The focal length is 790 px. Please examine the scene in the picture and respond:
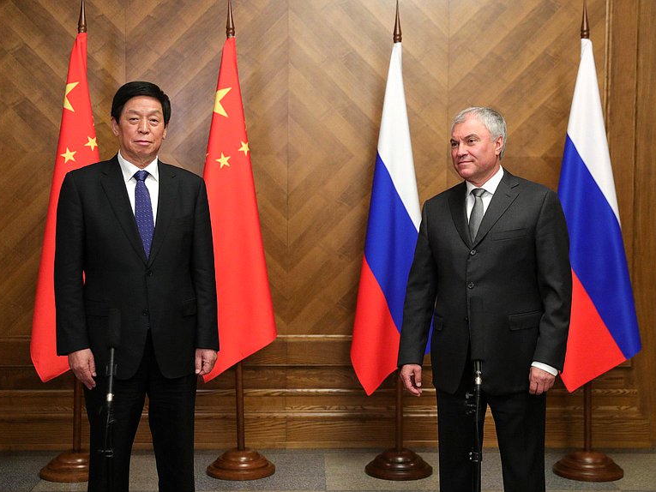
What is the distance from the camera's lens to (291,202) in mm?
4413

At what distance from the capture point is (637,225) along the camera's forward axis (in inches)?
173

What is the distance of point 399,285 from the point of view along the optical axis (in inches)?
156

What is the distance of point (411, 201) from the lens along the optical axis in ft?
13.0

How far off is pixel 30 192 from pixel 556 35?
3052 millimetres

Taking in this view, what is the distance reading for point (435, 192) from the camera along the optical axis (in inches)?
174

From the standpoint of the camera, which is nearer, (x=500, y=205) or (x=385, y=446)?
(x=500, y=205)

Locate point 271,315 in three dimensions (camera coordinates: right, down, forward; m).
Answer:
(-0.28, 0.35, 3.94)

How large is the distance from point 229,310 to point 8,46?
194cm

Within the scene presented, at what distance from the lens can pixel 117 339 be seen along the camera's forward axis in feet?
7.02

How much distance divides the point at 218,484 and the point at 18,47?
257cm

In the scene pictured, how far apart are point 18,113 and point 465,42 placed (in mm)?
2498

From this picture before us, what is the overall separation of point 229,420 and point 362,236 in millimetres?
1268

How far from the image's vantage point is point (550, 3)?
4.40 meters

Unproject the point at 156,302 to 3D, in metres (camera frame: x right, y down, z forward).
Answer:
(-0.58, 0.19, 2.65)

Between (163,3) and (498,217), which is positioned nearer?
(498,217)

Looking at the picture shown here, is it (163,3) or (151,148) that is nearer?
(151,148)

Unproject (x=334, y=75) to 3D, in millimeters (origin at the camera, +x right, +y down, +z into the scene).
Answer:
(34, -953, 4379)

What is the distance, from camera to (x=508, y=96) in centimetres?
440

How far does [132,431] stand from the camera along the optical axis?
2717 millimetres

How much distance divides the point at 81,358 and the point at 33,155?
2.10 metres
